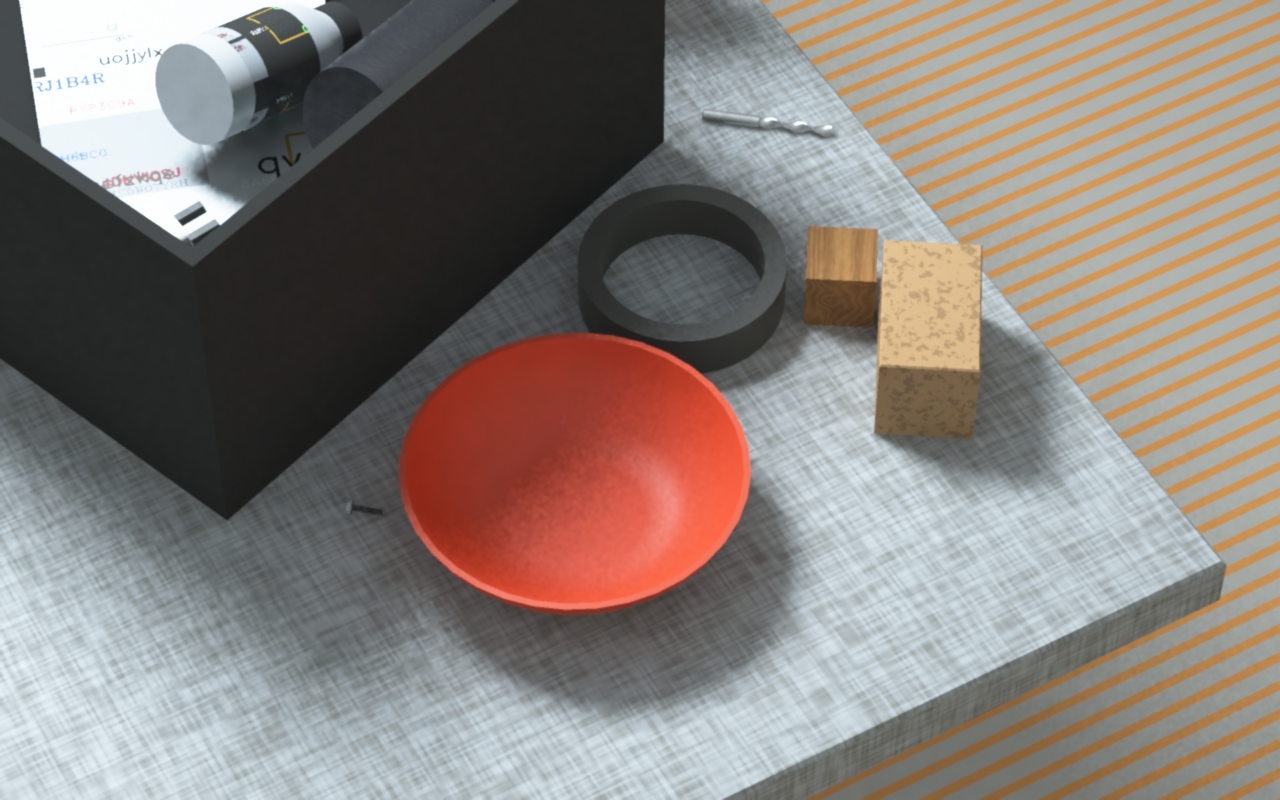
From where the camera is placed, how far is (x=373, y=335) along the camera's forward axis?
1689 millimetres

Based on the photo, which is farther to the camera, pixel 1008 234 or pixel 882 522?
pixel 1008 234

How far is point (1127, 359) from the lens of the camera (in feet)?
8.38

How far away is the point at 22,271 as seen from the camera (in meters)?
1.65

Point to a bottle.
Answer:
(250, 67)

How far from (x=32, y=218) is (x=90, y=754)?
22.9cm

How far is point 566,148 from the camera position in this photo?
5.713 feet

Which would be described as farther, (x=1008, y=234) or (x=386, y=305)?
(x=1008, y=234)

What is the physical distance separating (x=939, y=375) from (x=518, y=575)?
0.673 feet

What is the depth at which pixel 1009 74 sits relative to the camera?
272.4cm

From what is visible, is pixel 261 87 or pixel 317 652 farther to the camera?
pixel 261 87

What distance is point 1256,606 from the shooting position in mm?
2425

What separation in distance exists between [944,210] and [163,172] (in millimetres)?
975

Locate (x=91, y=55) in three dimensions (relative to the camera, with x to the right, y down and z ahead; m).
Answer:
(-0.263, -0.165, 1.816)

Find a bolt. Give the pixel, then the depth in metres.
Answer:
(363, 509), 1.670 metres

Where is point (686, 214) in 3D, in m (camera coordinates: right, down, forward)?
(0.022, -0.087, 1.767)

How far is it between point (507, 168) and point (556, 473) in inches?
5.55

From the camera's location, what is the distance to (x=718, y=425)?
1.67 m

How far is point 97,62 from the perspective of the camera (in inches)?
71.39
